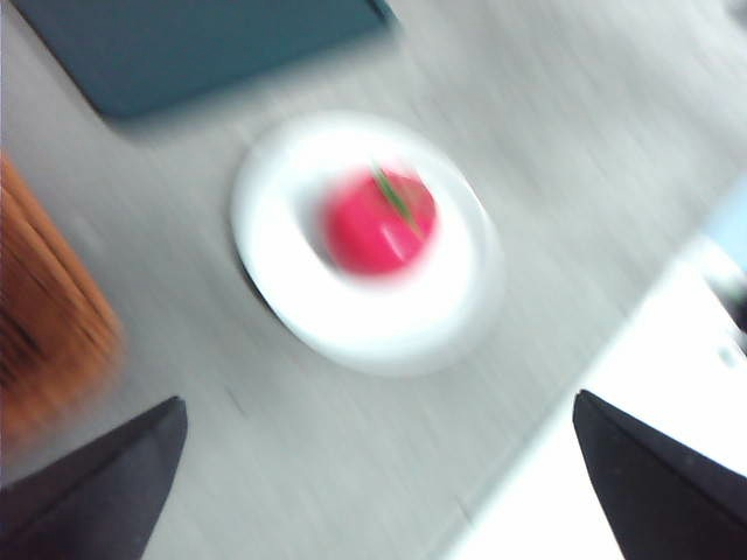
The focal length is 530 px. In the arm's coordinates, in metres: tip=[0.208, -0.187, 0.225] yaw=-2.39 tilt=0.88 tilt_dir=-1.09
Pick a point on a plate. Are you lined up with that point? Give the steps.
Plate: at (405, 323)
Where the gripper would land, going straight down: (270, 495)
Gap right in the picture ≈ 0.080 m
Gap up in the picture ≈ 0.112 m
Picture right, in the arm's axes = (cos(yaw), sin(yaw)) = (cos(-2.39), sin(-2.39)) = (-0.731, -0.683)
Picture up, in the arm's axes = (-sin(yaw), cos(yaw)) = (0.683, -0.731)
Move = gap right × picture right + gap up × picture up = 0.080 × (-0.731, -0.683) + 0.112 × (0.683, -0.731) = (0.018, -0.137) m
New position = tip + move = (0.208, -0.187) + (0.018, -0.137) = (0.226, -0.324) m
Distance to move = √(0.018² + (-0.137)²) = 0.138 m
Lined up (within 0.02 m)? 0.138 ≥ 0.02, so no
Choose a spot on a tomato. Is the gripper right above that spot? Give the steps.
Tomato: at (379, 212)
Where the gripper would land, going straight down: (270, 495)
Gap right in the picture ≈ 0.043 m
Gap up in the picture ≈ 0.159 m
Picture right, in the arm's axes = (cos(yaw), sin(yaw)) = (cos(-2.39), sin(-2.39)) = (-0.731, -0.683)
Picture up, in the arm's axes = (-sin(yaw), cos(yaw)) = (0.683, -0.731)
Move = gap right × picture right + gap up × picture up = 0.043 × (-0.731, -0.683) + 0.159 × (0.683, -0.731) = (0.077, -0.146) m
New position = tip + move = (0.208, -0.187) + (0.077, -0.146) = (0.285, -0.333) m
Distance to move = √(0.077² + (-0.146)²) = 0.165 m
Lined up (within 0.02 m)? 0.165 ≥ 0.02, so no
